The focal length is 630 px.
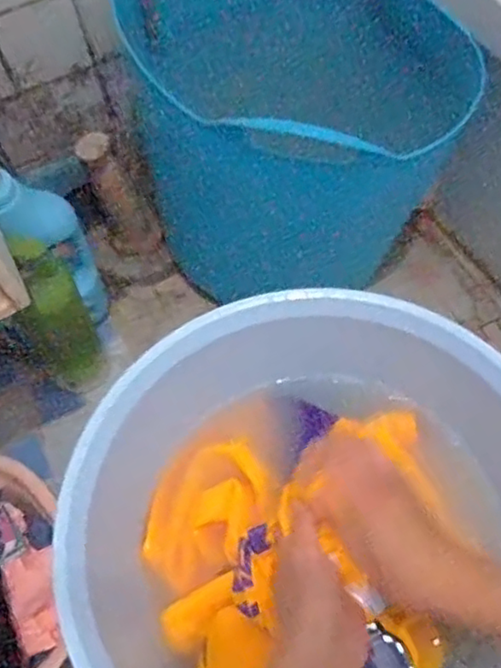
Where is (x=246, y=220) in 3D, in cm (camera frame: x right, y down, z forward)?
(-0.6, -17.8, 101.3)

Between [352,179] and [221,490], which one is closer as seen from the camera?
[221,490]

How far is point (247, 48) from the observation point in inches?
36.68

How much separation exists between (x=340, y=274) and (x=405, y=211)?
0.145 metres

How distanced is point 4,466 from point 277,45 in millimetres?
689

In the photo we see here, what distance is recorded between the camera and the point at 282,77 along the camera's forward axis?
96.3 cm

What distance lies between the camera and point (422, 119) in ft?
3.098

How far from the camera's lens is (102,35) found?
0.885 m

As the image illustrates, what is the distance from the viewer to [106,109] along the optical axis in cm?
95.1

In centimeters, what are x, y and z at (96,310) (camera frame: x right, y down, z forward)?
(-21.3, -3.2, 89.2)

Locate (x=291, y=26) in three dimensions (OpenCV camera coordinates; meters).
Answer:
(0.060, -0.443, 0.934)

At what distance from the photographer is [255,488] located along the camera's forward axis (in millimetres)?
582

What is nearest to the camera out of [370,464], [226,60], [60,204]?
[370,464]

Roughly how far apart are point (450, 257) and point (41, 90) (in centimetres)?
64.5

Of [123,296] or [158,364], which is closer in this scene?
[158,364]

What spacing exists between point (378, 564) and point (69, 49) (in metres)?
0.797

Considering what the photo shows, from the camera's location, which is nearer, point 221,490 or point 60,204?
point 221,490

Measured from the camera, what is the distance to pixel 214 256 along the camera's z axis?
101.6 cm

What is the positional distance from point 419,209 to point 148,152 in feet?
1.368

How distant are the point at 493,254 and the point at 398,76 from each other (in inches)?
11.69

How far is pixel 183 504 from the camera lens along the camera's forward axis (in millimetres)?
588

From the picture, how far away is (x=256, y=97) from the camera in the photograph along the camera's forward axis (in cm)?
96.9

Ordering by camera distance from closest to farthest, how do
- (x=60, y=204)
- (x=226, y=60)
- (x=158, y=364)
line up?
(x=158, y=364), (x=60, y=204), (x=226, y=60)
